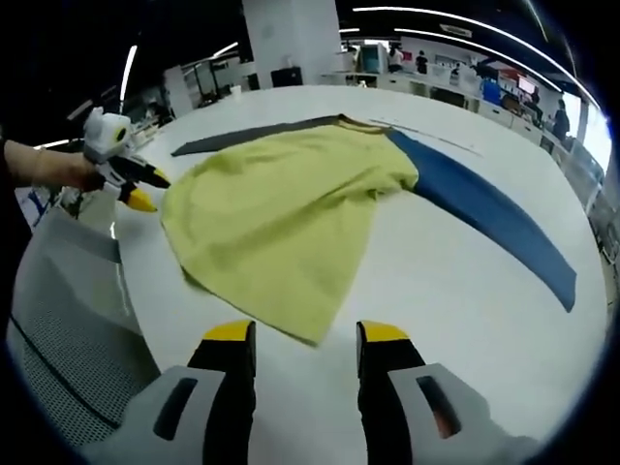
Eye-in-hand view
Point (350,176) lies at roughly 235 millimetres from the camera.
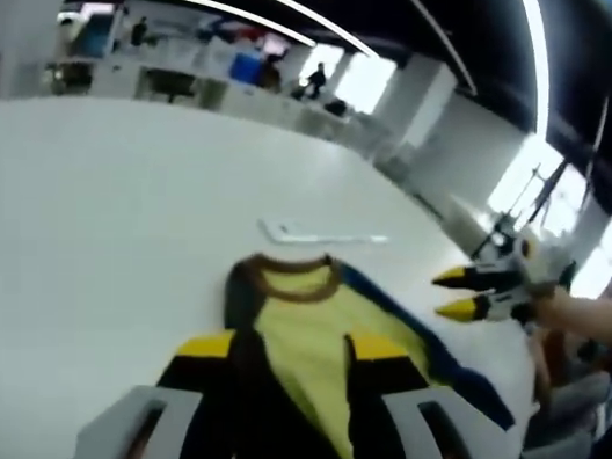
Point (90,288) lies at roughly 155 millimetres from the camera.
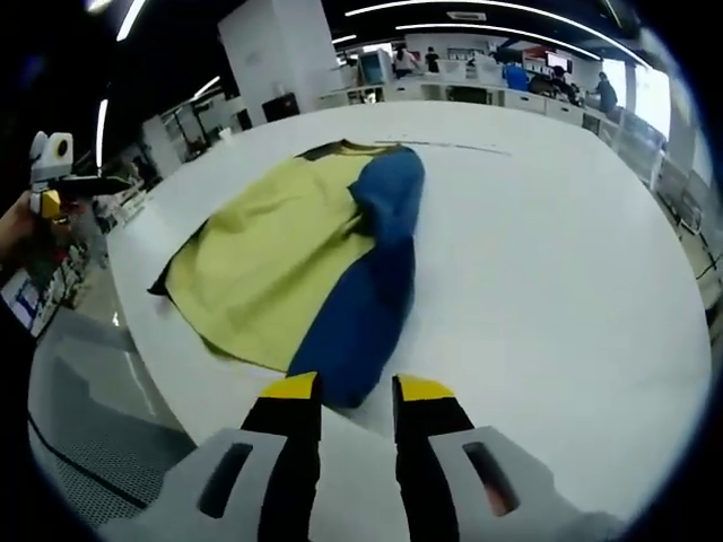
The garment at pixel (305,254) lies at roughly 239 millimetres from the camera.
